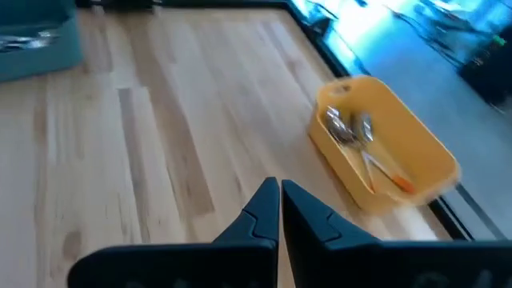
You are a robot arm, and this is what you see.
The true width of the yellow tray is 21.4 centimetres.
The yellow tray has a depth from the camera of 41.9 centimetres.
